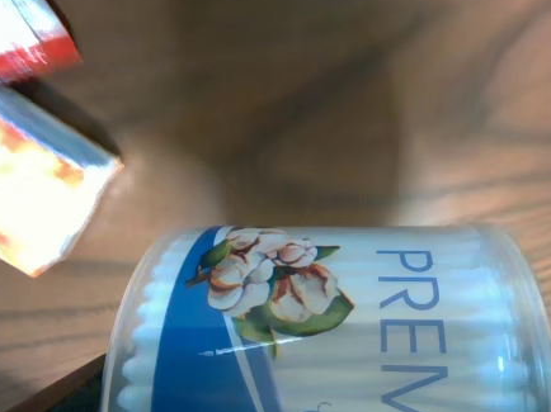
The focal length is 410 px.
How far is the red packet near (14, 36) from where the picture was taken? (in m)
Roughly 0.147 m.
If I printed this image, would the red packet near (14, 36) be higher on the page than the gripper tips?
Yes.
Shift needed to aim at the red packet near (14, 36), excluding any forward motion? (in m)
I'd say 0.110 m to the left and 0.067 m up.
